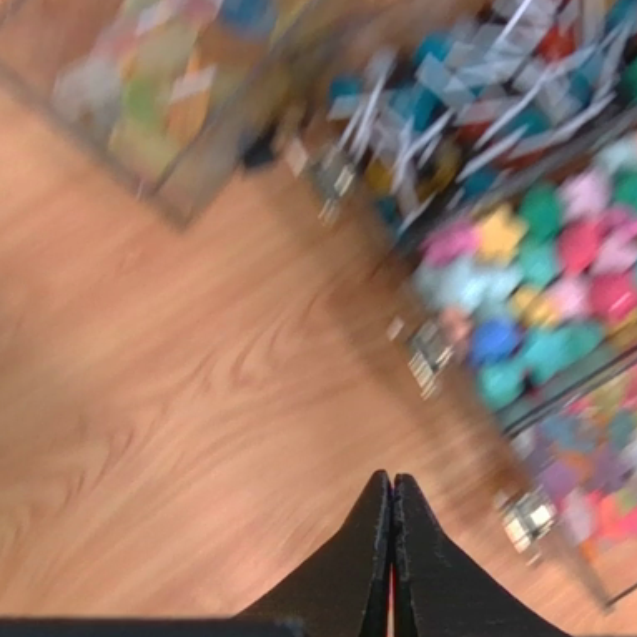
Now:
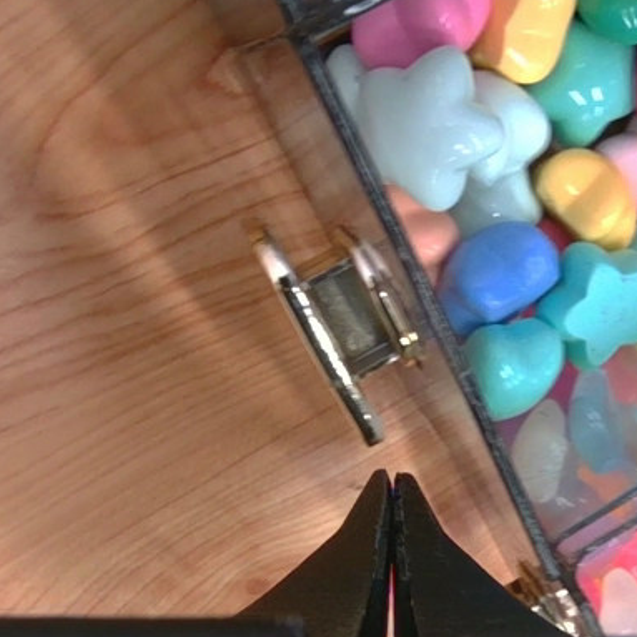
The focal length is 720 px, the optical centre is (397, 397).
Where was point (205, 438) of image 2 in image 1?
[369, 434]
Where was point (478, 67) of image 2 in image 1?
[479, 263]
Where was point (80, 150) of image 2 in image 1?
[324, 307]
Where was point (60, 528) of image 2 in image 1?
[302, 477]
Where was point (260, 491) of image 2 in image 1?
[395, 464]
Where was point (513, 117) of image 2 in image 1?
[494, 280]
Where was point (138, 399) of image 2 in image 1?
[340, 414]
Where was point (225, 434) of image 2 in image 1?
[378, 433]
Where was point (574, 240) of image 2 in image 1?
[529, 328]
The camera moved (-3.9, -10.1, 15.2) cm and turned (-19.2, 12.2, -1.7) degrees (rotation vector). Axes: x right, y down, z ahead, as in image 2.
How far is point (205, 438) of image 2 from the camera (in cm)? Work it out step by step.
In image 1: (369, 434)
Lens distortion: small
With the camera's turn undone = (369, 434) rotated by (19.2, -12.2, 1.7) degrees = (208, 180)
Parallax in y = 180 - 438 = -258 px
Pixels from centre = 180 - 397 = -217 px
Depth = (focal length * move down - pixels from centre * move ahead) / parallax = (720 * (-10.1) - (-217) * 15.2) / (-258) = (-7272 - (-3298.4)) / (-258) = -3973.6 / (-258) = 15.4 cm
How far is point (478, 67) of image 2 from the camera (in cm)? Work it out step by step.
In image 1: (479, 263)
Lens distortion: small
With the camera's turn undone = (479, 263) rotated by (19.2, -12.2, 1.7) degrees = (333, -14)
Parallax in x = 333 - 478 = -145 px
Pixels from centre = 333 - 397 = -64 px
Depth = (focal length * move right - pixels from centre * move ahead) / parallax = (720 * (-3.9) - (-64) * 15.2) / (-145) = (-2808 - (-972.8)) / (-145) = -1835.2 / (-145) = 12.7 cm
